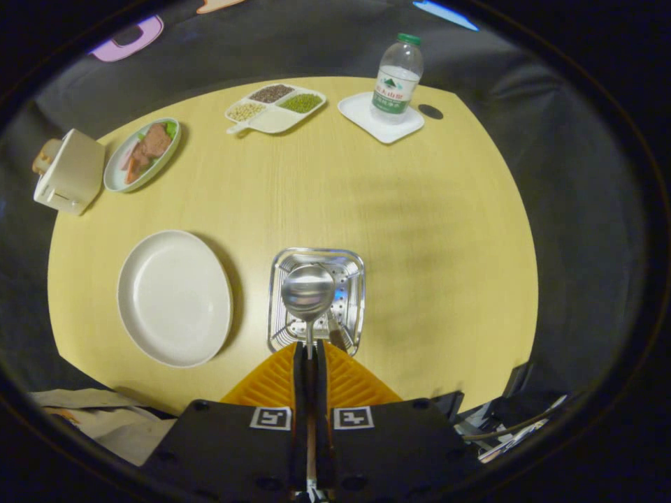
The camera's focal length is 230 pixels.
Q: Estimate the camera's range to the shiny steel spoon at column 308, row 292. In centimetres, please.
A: It's roughly 14.7 cm from the lens.
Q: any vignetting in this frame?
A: Yes, the corners are blacked out around a rounded wide-angle view.
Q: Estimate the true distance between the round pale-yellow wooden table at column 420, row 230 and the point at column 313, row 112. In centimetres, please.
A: Somewhere around 30.5 cm.
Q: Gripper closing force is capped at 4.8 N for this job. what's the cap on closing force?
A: Closing force is capped at 4.8 N.
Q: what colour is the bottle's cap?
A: Green
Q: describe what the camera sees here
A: A gripper holds a metal spoon over a perforated metal basket on a light wooden table, with an empty plate, a plate of food, a toaster, a divided dish of grains and beans, and a plastic bottle on a white tray around it.
